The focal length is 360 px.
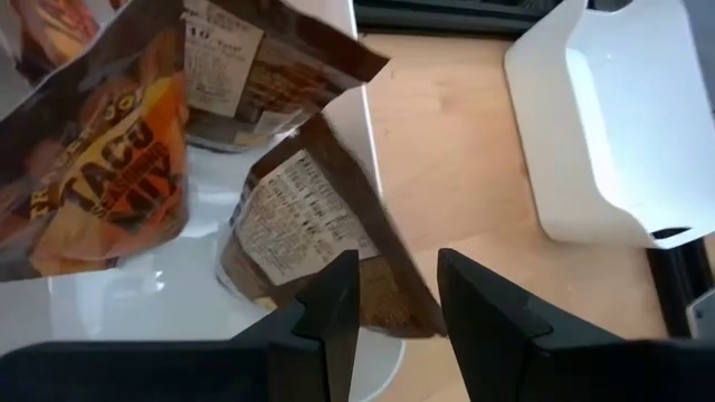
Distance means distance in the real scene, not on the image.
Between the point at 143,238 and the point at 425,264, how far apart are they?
17.0 centimetres

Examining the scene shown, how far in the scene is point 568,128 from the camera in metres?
0.27

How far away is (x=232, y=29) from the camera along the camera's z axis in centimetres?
10.8

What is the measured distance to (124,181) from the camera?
0.12m

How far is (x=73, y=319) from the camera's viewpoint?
0.16 meters

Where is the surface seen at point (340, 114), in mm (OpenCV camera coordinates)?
(-10, -43, 171)

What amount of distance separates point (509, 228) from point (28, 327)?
0.30 meters

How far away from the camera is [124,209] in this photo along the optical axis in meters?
0.12

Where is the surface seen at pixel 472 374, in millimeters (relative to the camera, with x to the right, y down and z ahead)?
(25, 37, 79)

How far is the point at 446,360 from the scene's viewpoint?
246 millimetres

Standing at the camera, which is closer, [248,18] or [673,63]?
[248,18]

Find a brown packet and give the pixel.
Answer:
[302, 233]

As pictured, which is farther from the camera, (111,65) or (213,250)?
(213,250)

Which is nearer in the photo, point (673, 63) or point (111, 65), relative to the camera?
point (111, 65)

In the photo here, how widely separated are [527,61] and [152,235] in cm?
29.6

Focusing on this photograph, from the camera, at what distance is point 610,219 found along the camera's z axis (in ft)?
0.83

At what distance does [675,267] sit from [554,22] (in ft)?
0.92

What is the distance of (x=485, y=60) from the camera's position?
0.999 feet

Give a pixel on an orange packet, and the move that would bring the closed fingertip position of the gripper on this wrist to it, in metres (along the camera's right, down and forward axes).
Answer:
(101, 191), offset (-0.088, -0.023, -0.001)
